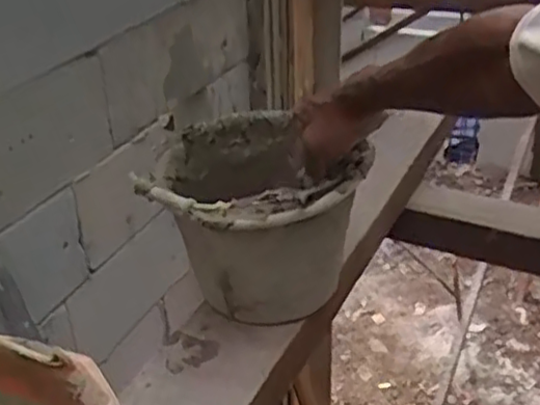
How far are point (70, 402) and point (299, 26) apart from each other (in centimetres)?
162.2

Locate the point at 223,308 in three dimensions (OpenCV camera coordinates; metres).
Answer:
(-0.059, 0.137, 0.905)

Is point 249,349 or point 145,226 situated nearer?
point 249,349

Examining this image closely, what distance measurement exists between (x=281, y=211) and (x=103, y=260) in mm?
616

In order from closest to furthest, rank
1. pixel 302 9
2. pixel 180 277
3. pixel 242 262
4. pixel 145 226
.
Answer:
pixel 242 262 → pixel 145 226 → pixel 180 277 → pixel 302 9

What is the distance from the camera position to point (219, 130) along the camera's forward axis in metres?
1.004

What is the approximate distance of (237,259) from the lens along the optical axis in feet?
2.744

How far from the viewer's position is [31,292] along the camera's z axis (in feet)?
3.696

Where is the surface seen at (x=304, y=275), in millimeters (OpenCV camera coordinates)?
(43, 90, 870)

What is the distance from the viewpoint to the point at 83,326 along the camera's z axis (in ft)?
4.280

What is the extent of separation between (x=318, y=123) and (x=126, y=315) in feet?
2.592

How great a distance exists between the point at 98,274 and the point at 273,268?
54.9 cm

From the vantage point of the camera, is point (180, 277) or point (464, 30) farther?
point (180, 277)

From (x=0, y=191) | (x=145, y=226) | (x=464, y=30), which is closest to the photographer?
(x=464, y=30)

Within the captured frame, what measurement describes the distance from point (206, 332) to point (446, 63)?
46.3cm

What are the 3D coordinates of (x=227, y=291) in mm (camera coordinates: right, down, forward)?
(-53, 111, 881)

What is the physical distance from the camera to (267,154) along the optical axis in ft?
3.347

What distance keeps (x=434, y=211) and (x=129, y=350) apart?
68.2 centimetres

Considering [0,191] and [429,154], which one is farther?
[429,154]

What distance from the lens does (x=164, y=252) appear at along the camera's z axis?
1.514 m

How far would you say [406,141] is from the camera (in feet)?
4.385

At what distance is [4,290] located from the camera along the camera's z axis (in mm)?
999

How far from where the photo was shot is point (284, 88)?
6.563 ft
